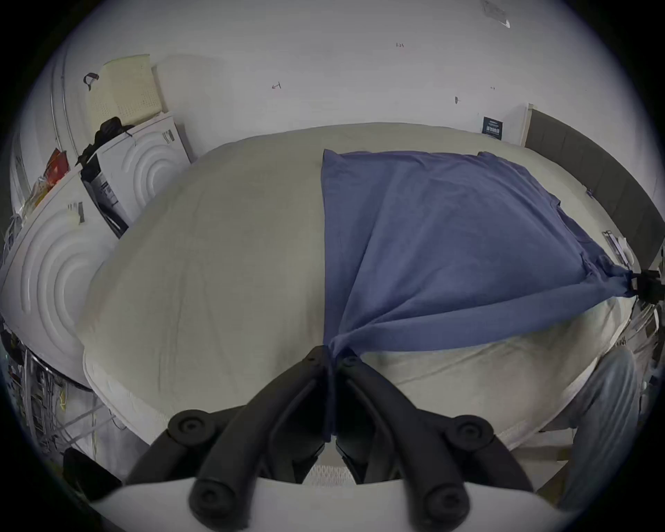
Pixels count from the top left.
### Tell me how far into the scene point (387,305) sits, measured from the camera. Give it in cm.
16.7 centimeters.

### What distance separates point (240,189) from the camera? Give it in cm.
38.3 centimeters.

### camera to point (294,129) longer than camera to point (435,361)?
Yes.

